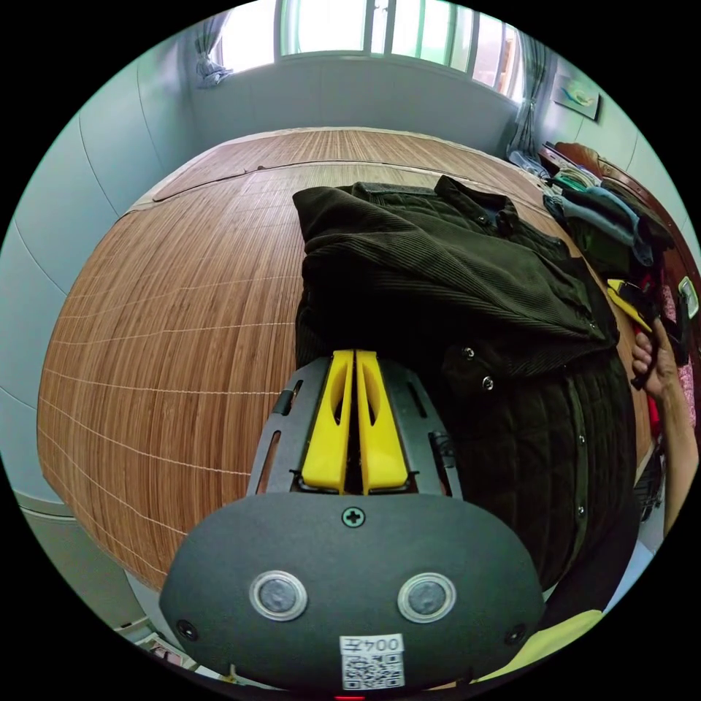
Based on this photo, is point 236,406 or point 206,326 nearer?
point 236,406

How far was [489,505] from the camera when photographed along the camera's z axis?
0.527 feet

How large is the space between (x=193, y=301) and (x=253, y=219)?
0.735 ft

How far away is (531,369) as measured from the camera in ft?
0.685

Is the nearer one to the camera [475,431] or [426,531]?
[426,531]

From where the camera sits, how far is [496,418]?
0.640 feet

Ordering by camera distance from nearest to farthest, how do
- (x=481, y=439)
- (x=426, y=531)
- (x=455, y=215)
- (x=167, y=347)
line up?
(x=426, y=531), (x=481, y=439), (x=167, y=347), (x=455, y=215)

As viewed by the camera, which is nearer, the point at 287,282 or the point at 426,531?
the point at 426,531

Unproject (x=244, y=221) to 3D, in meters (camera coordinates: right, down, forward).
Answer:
(-0.228, -0.287, 0.349)

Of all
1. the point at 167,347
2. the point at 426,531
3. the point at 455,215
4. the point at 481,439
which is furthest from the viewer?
the point at 455,215

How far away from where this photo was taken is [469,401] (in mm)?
193

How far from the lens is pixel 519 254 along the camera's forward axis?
31.1cm

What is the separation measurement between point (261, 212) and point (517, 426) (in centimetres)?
59.0

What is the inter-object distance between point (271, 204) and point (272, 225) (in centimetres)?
10.5

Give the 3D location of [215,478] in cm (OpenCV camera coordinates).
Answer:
(-15.3, 13.6, 17.7)

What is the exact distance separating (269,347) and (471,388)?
0.234m

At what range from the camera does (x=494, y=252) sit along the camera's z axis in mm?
302

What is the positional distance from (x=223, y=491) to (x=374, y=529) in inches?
8.73

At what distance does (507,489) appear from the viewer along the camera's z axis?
0.166 metres

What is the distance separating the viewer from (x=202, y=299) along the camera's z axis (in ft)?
0.881

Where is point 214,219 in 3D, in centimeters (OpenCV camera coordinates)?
(-32.7, -32.5, 35.9)

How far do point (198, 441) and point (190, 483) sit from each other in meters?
0.055

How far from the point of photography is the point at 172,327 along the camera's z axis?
0.813ft
